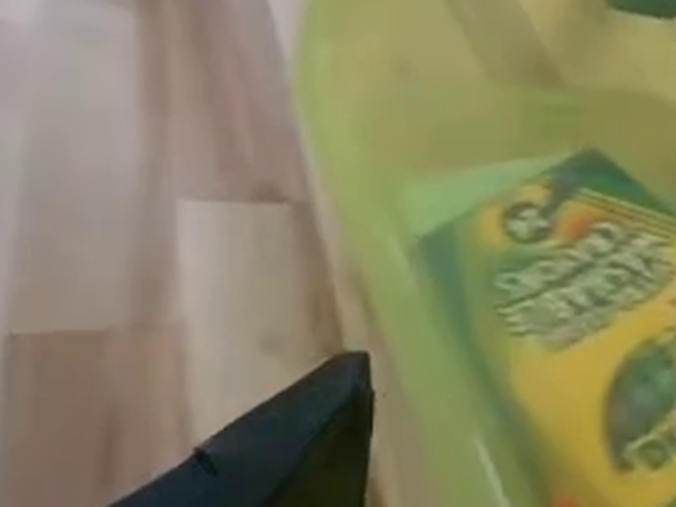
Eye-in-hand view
Is the distance from the camera to the surface at (214, 458) greater than the distance to the surface at (78, 125)?
[a] No [b] Yes
a
is the surface at (316, 234) nearer to camera compared to the surface at (6, 341)
[a] No [b] Yes
a
Depth to the surface at (108, 229), please.
[a] 113mm [b] 51mm [c] 544mm [d] 248mm
d
Can you tell how much farther the camera is from the surface at (78, 356) than from the surface at (239, 461)?
[a] 142mm [b] 97mm [c] 66mm [d] 207mm
a
How far is the surface at (108, 229) located from the surface at (6, 341)?
[a] 46mm [b] 93mm
a
